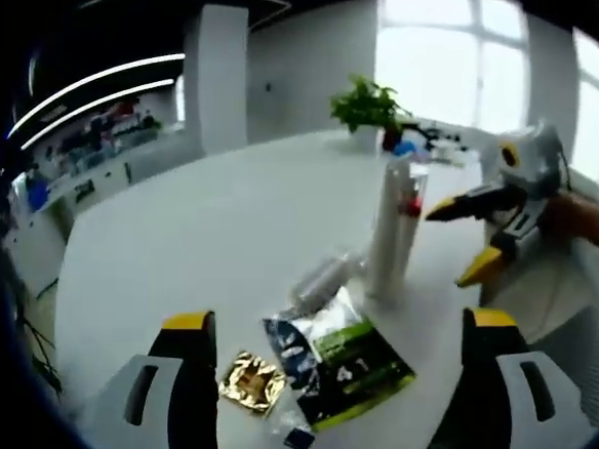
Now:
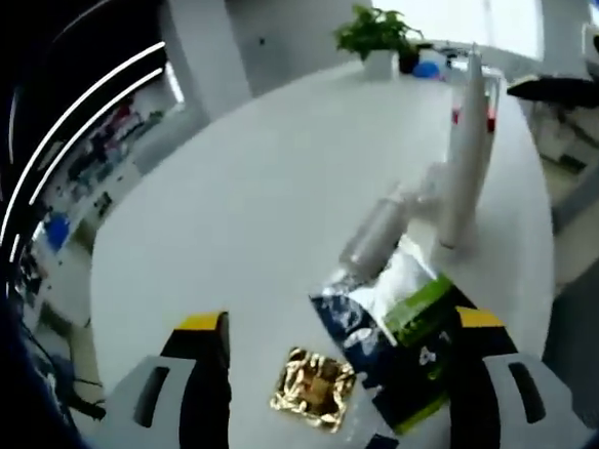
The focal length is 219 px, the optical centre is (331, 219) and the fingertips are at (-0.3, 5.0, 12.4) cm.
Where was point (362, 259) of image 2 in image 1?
[307, 298]
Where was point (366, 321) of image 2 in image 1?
[301, 342]
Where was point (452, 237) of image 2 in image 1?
[376, 292]
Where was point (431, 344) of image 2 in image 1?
[349, 366]
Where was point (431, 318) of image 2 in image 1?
[352, 347]
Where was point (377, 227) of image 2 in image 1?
[323, 277]
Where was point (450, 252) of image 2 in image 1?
[377, 304]
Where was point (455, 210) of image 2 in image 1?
[377, 274]
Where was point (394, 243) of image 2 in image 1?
[334, 291]
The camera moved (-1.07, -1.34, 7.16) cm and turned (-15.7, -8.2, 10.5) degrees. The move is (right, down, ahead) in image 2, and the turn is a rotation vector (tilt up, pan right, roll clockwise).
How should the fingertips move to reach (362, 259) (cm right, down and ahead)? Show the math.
In image 1: (307, 298)
Lens distortion: too large to triangulate
Depth by eye ≈ 18.5 cm
Right of the camera = (x - centre x) * depth / focal length = (362 - 331) * 18.5 / 219 = 2.6 cm
Down from the camera = (y - centre y) * depth / focal length = (259 - 219) * 18.5 / 219 = 3.4 cm
Offset = (right, down, depth) - fingertips = (2.6, 3.4, 18.5) - (-0.3, 5.0, 12.4) = (2.9, -1.6, 6.1) cm
Would the fingertips close on that exact spot? no
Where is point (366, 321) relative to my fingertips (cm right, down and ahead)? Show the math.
In image 1: (301, 342)
Lens distortion: too large to triangulate
Depth by eye ≈ 16.8 cm
Right of the camera ≈ 3.0 cm
Down from the camera ≈ 8.6 cm
Offset = (right, down, depth) - fingertips = (3.0, 8.6, 16.8) - (-0.3, 5.0, 12.4) = (3.3, 3.6, 4.4) cm
Would the fingertips close on that exact spot? no
